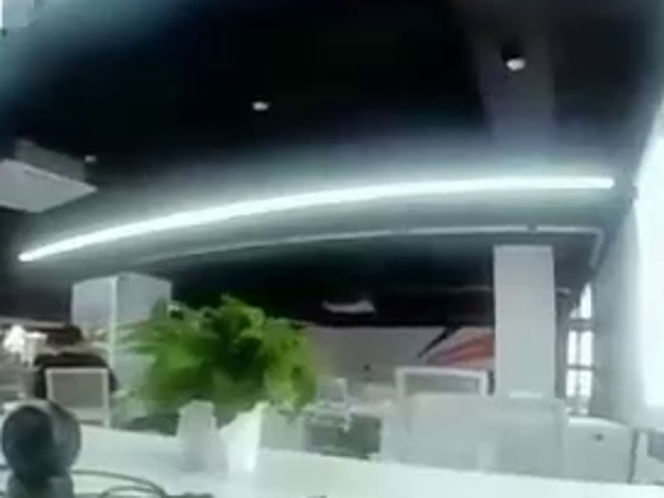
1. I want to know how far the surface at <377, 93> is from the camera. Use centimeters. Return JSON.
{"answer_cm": 309.2}
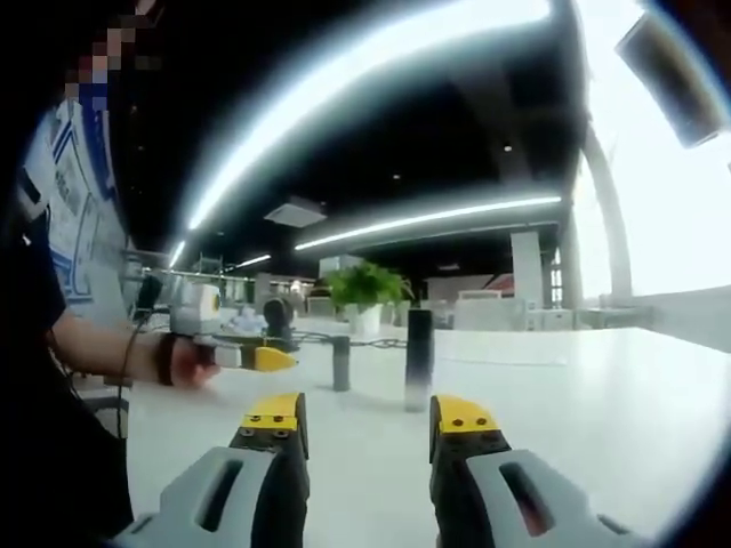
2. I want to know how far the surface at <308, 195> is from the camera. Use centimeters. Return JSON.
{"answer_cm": 346.4}
